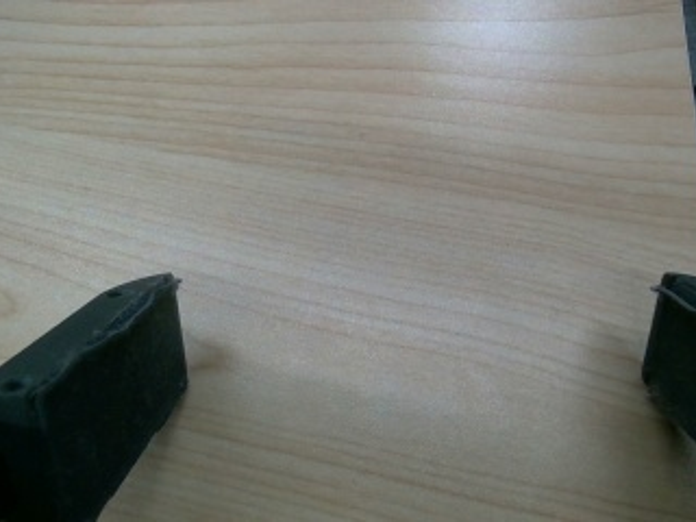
Operator: what is distance of the spot at column 214, row 79 to the camera
A rough figure will do.
Robot: Somewhere near 136mm.
Operator: what is distance of the spot at column 305, row 259 to the camera
A rough figure will do.
Robot: Somewhere near 109mm.
Operator: what is distance of the spot at column 259, row 31 to the camera
A rough figure will do.
Robot: Somewhere near 145mm.
Operator: what is distance of the spot at column 214, row 353 to the camera
A rough figure will do.
Robot: Somewhere near 100mm.
